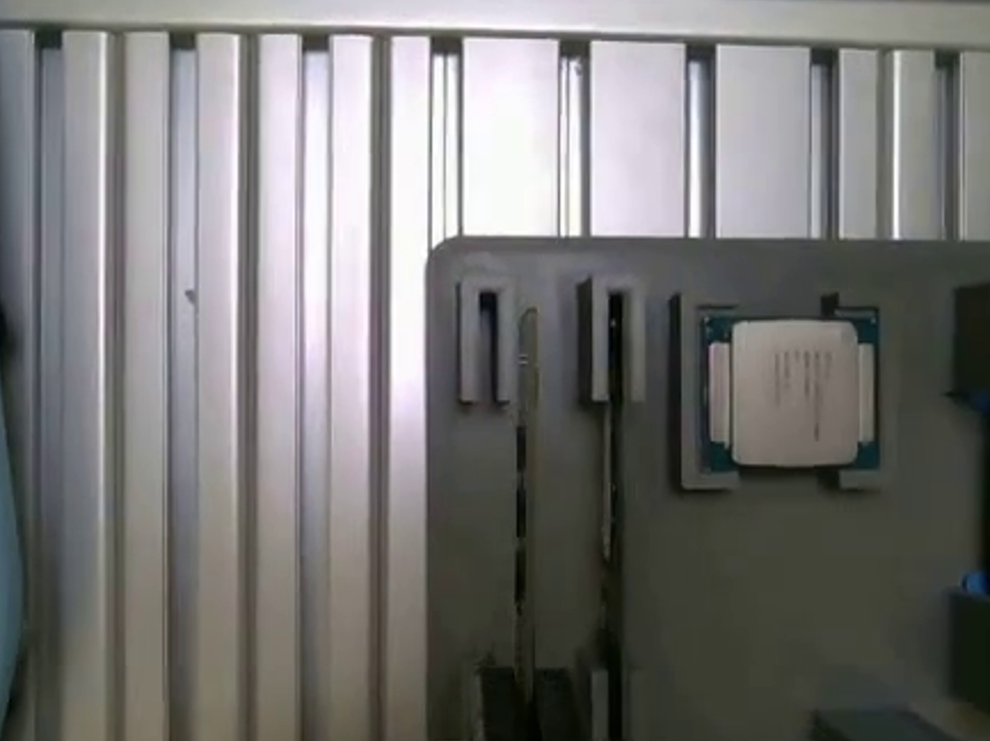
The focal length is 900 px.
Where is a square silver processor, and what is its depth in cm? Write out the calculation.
Pixel: (792, 380)
Edges: (709, 394), (874, 394)
Apparent size = 874 - 709 = 165 px
True size ≈ 4.9 cm
Distance from the camera = focal length × true size / apparent size = 900 × 4.9 / 165 = 26.7 cm
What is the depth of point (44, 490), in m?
0.270
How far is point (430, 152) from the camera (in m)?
0.276
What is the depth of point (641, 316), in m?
0.247
